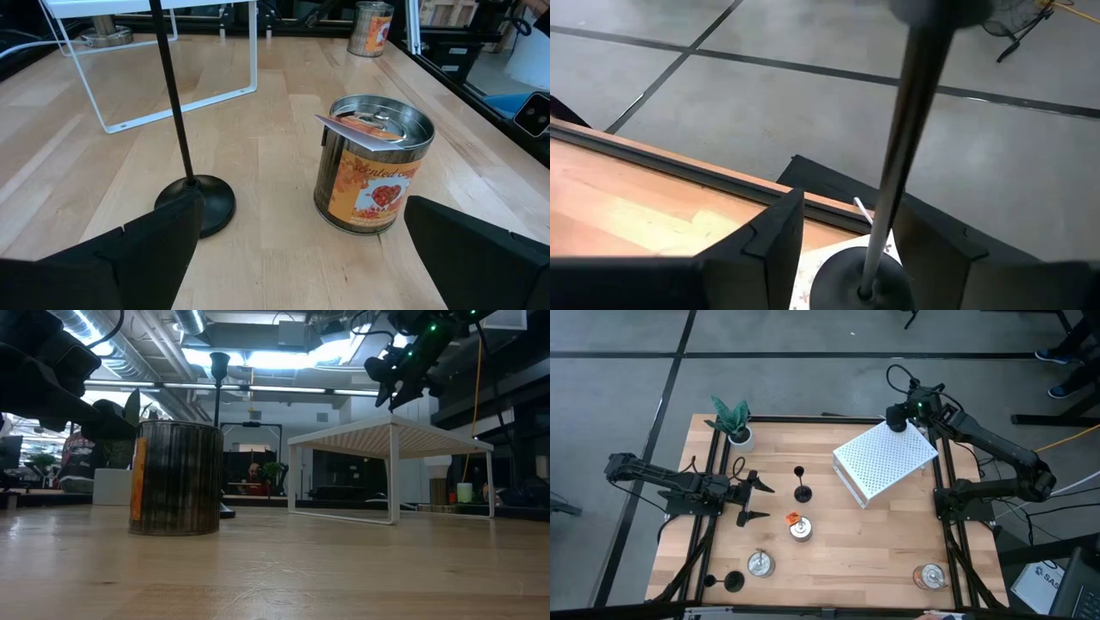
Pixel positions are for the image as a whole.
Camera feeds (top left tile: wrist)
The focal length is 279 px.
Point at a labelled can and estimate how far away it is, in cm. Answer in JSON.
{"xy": [373, 168], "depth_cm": 18.6}
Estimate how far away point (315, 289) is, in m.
0.192
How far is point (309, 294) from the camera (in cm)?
19.0
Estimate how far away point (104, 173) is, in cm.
27.2
